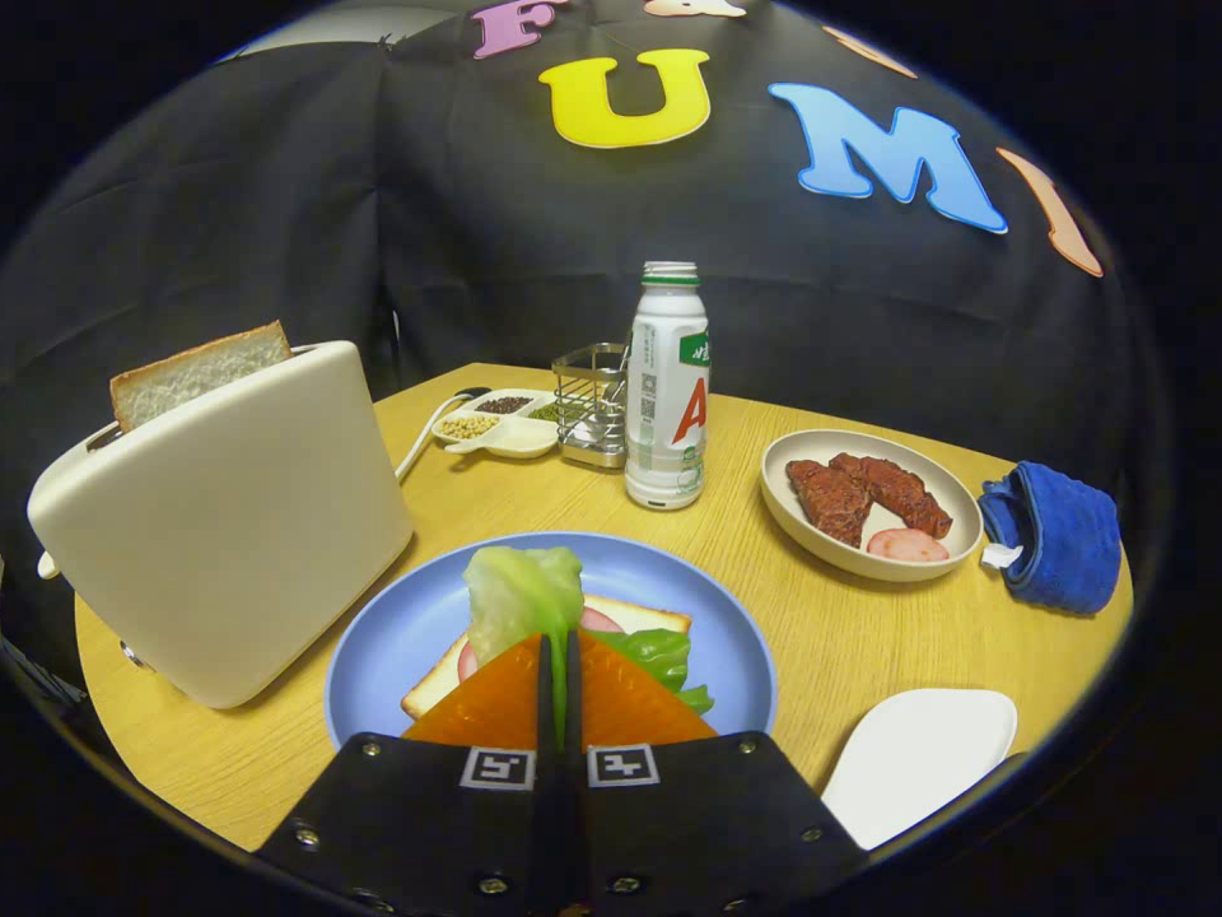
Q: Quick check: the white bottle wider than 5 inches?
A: nope
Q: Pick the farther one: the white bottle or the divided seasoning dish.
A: the divided seasoning dish
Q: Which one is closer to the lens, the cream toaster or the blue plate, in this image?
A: the cream toaster
